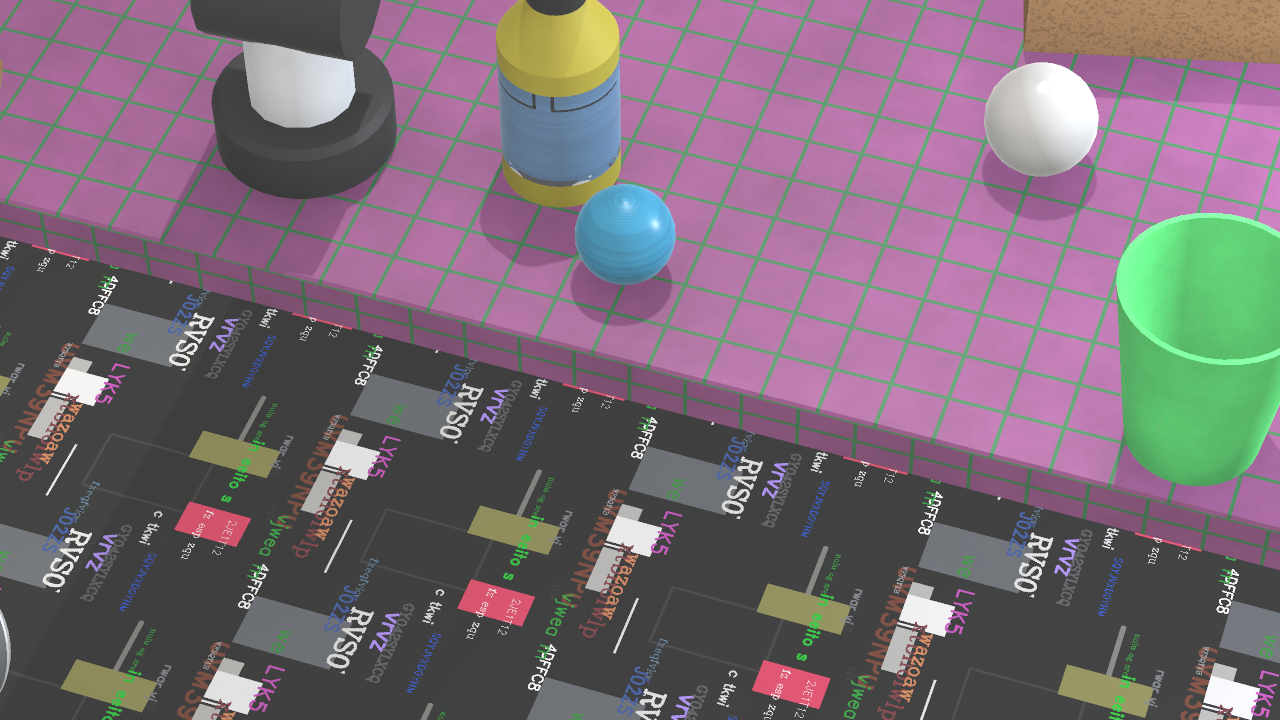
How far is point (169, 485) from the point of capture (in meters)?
2.390

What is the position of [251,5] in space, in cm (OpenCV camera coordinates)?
(-18.5, -16.9, 161.6)

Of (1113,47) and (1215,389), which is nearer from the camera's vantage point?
(1215,389)

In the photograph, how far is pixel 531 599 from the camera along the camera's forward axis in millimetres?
2323

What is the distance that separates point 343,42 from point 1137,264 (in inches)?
15.40

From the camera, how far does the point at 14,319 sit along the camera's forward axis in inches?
98.11

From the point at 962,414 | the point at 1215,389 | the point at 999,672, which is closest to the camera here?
the point at 1215,389

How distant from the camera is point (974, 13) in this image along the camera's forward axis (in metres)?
1.785

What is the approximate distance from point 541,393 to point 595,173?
76.8 centimetres

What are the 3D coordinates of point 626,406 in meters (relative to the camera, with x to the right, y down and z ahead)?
(-0.010, 0.033, 2.434)

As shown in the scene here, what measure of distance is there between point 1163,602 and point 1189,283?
2.551 ft

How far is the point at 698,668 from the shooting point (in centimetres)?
228.4

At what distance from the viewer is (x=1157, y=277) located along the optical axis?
5.131 ft

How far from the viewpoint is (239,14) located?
162.1cm

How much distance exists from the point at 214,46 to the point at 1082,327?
47.9cm

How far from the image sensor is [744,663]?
2287 mm

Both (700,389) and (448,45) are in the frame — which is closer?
(700,389)

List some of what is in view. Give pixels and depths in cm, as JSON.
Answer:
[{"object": "cup", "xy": [1205, 313], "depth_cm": 158.6}]
